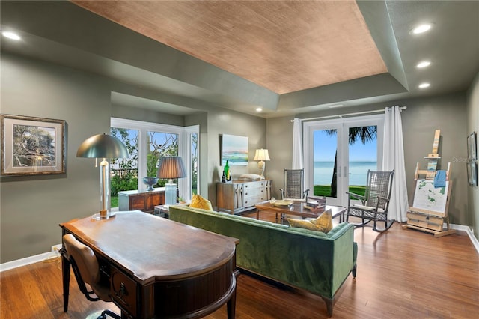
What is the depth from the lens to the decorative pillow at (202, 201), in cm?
311.3
